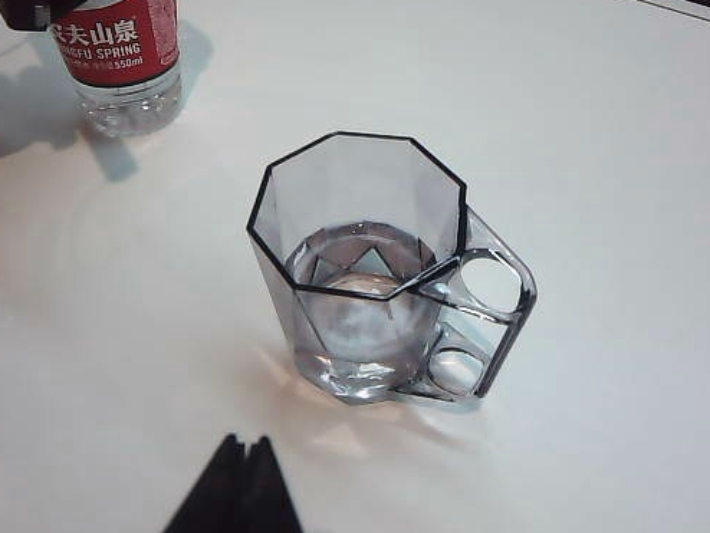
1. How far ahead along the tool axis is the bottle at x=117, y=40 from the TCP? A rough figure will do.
28 cm
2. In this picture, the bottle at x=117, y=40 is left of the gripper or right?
Left
